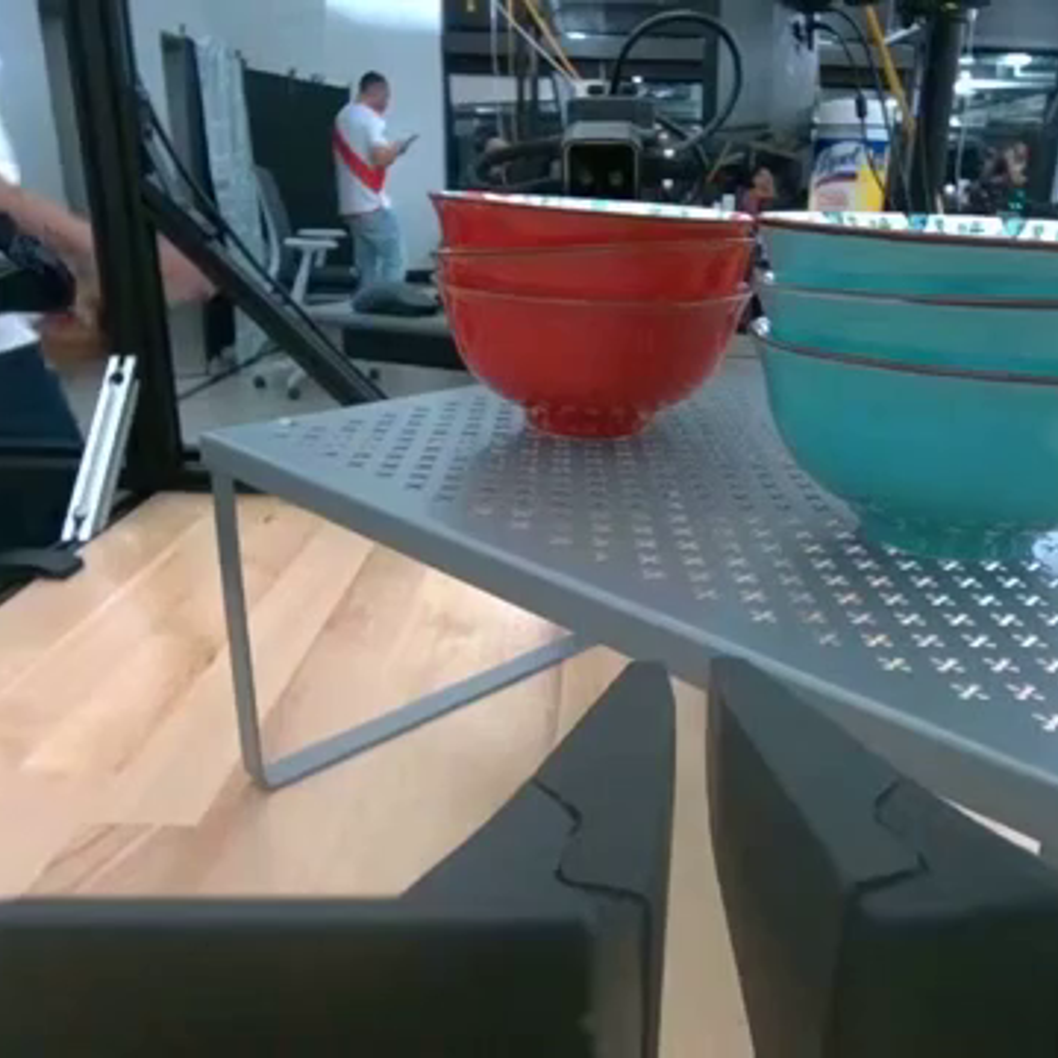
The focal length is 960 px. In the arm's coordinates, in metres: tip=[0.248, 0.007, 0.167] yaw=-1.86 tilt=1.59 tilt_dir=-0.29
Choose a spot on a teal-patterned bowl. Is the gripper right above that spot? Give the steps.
Teal-patterned bowl: at (839, 251)
Going straight down, the gripper lands: below the picture
Error right in the picture ≈ 0.041 m
Error up in the picture ≈ 0.122 m
Picture right, in the arm's axes = (cos(yaw), sin(yaw)) = (cos(-1.86), sin(-1.86)) = (-0.285, -0.958)
Picture up, in the arm's axes = (-sin(yaw), cos(yaw)) = (0.958, -0.285)
Move = error right * picture right + error up * picture up = 0.041 * (-0.285, -0.958) + 0.122 * (0.958, -0.285) = (0.105, -0.074) m
Target = tip + move = (0.248, 0.007) + (0.105, -0.074) = (0.353, -0.067) m
Distance to move = sqrt(0.105^2 + (-0.074)^2) = 0.128 m
Lined up (within 0.02 m)? 0.128 >= 0.02, so no
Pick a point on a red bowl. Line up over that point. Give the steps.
Red bowl: at (592, 362)
Going straight down, the gripper lands: below the picture
Error right in the picture ≈ -0.014 m
Error up in the picture ≈ 0.221 m
Picture right, in the arm's axes = (cos(yaw), sin(yaw)) = (cos(-1.86), sin(-1.86)) = (-0.285, -0.958)
Picture up, in the arm's axes = (-sin(yaw), cos(yaw)) = (0.958, -0.285)
Move = error right * picture right + error up * picture up = -0.014 * (-0.285, -0.958) + 0.221 * (0.958, -0.285) = (0.216, -0.050) m
Target = tip + move = (0.248, 0.007) + (0.216, -0.050) = (0.464, -0.043) m
Distance to move = sqrt(0.216^2 + (-0.050)^2) = 0.222 m
Lined up before the move (within 0.02 m)? 0.222 >= 0.02, so no
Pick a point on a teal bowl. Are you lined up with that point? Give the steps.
Teal bowl: at (971, 459)
Going straight down, the gripper lands: below the picture
Error right in the picture ≈ 0.071 m
Error up in the picture ≈ 0.105 m
Picture right, in the arm's axes = (cos(yaw), sin(yaw)) = (cos(-1.86), sin(-1.86)) = (-0.285, -0.958)
Picture up, in the arm's axes = (-sin(yaw), cos(yaw)) = (0.958, -0.285)
Move = error right * picture right + error up * picture up = 0.071 * (-0.285, -0.958) + 0.105 * (0.958, -0.285) = (0.080, -0.098) m
Target = tip + move = (0.248, 0.007) + (0.080, -0.098) = (0.328, -0.091) m
Distance to move = sqrt(0.080^2 + (-0.098)^2) = 0.127 m
Lined up (within 0.02 m)? 0.127 >= 0.02, so no
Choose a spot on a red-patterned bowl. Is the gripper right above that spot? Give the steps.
Red-patterned bowl: at (486, 221)
Going straight down, the gripper lands: below the picture
Error right in the picture ≈ -0.048 m
Error up in the picture ≈ 0.218 m
Picture right, in the arm's axes = (cos(yaw), sin(yaw)) = (cos(-1.86), sin(-1.86)) = (-0.285, -0.958)
Picture up, in the arm's axes = (-sin(yaw), cos(yaw)) = (0.958, -0.285)
Move = error right * picture right + error up * picture up = -0.048 * (-0.285, -0.958) + 0.218 * (0.958, -0.285) = (0.223, -0.016) m
Target = tip + move = (0.248, 0.007) + (0.223, -0.016) = (0.471, -0.009) m
Distance to move = sqrt(0.223^2 + (-0.016)^2) = 0.224 m
Lined up (within 0.02 m)? 0.224 >= 0.02, so no
